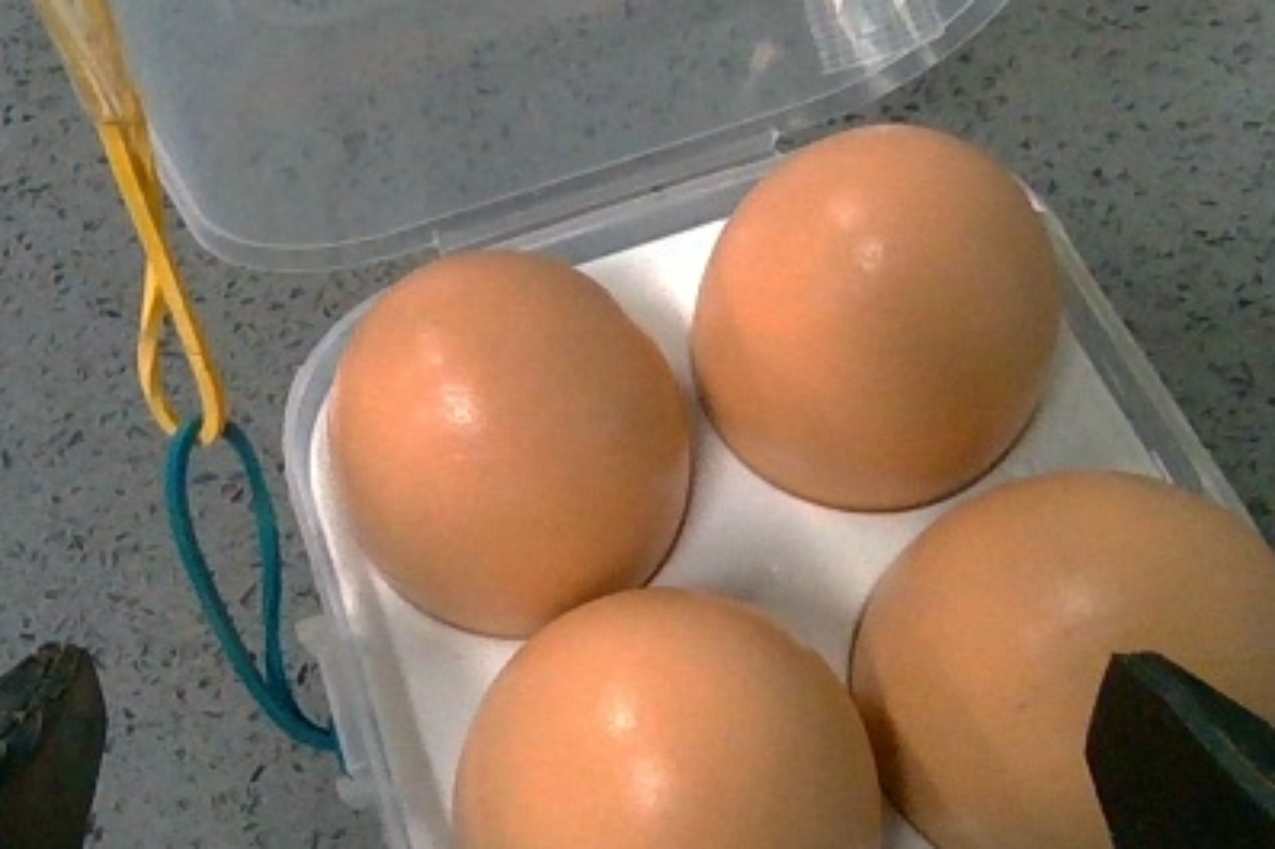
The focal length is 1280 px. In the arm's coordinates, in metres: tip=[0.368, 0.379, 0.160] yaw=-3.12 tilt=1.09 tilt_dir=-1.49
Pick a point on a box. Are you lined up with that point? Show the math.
Box: at (776, 546)
Spot straight below the gripper: (574, 754)
Offset right in the image ≈ 0.025 m
Offset up in the image ≈ 0.030 m
Image right, in the arm's axes = (cos(yaw), sin(yaw)) = (cos(-3.12), sin(-3.12)) = (-1.000, -0.022)
Image up, in the arm's axes = (-sin(yaw), cos(yaw)) = (0.022, -1.000)
Move = offset right * image right + offset up * image up = 0.025 * (-1.000, -0.022) + 0.030 * (0.022, -1.000) = (-0.024, -0.031) m
Target = tip + move = (0.368, 0.379) + (-0.024, -0.031) = (0.344, 0.348) m
Length of the move = sqrt((-0.024)^2 + (-0.031)^2) = 0.039 m
Lined up (within 0.02 m)? 0.039 >= 0.02, so no
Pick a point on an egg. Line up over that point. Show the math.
Egg: at (667, 821)
Spot straight below the gripper: (574, 754)
Offset right in the image ≈ 0.009 m
Offset up in the image ≈ -0.005 m
Image right, in the arm's axes = (cos(yaw), sin(yaw)) = (cos(-3.12), sin(-3.12)) = (-1.000, -0.022)
Image up, in the arm's axes = (-sin(yaw), cos(yaw)) = (0.022, -1.000)
Move = offset right * image right + offset up * image up = 0.009 * (-1.000, -0.022) + (-0.005) * (0.022, -1.000) = (-0.009, 0.005) m
Target = tip + move = (0.368, 0.379) + (-0.009, 0.005) = (0.359, 0.384) m
Length of the move = sqrt((-0.009)^2 + 0.005^2) = 0.010 m
Lined up already (within 0.02 m)? 0.010 < 0.02, so yes
